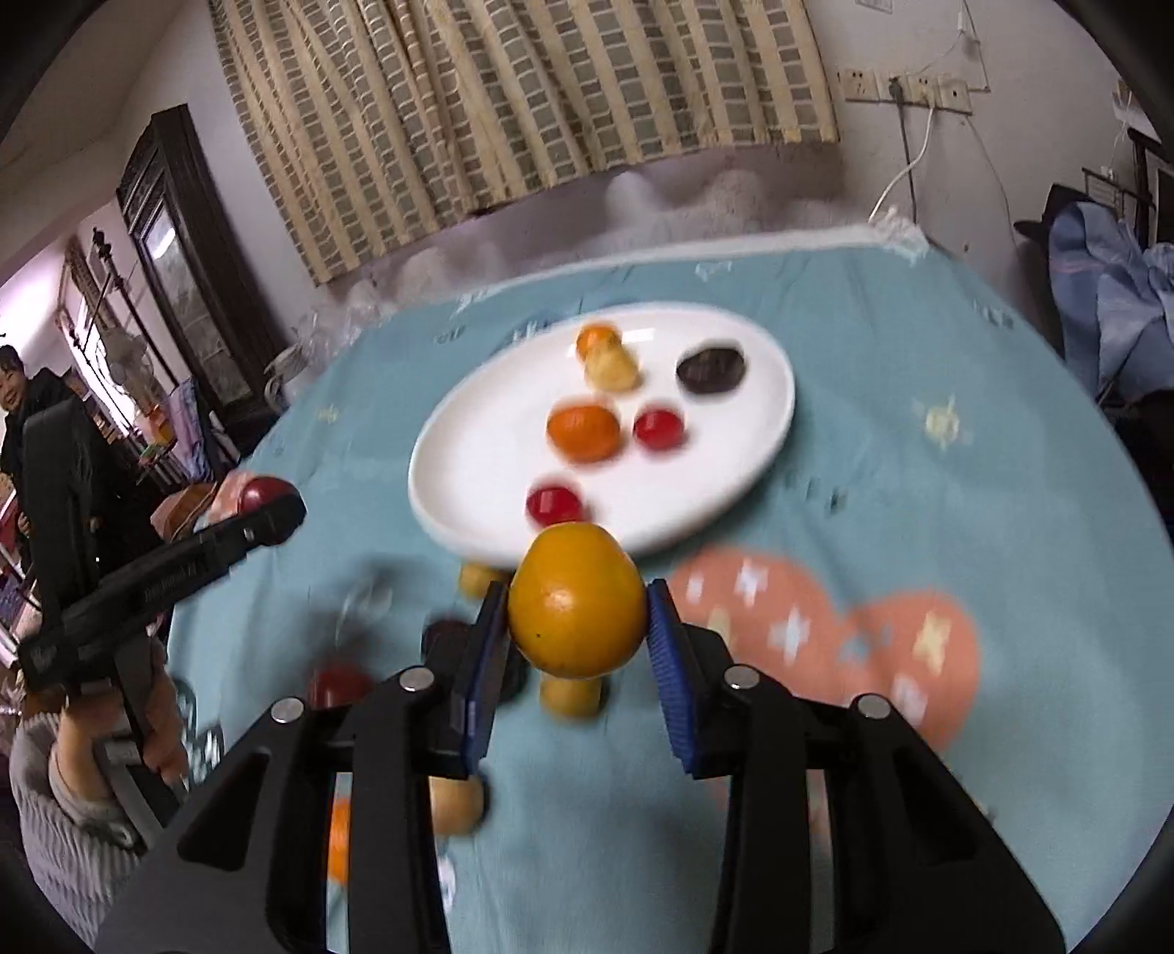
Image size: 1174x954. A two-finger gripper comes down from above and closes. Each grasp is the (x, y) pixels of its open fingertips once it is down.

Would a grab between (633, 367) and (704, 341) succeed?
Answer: No

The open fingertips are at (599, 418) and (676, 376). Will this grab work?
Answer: No

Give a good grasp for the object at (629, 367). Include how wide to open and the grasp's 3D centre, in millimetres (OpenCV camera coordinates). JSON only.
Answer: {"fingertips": [[581, 371], [655, 387]], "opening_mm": 71, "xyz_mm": [25, -73, 325]}

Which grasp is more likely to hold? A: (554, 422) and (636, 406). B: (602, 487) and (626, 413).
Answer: B

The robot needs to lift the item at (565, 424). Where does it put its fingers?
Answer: [[550, 451], [636, 445]]

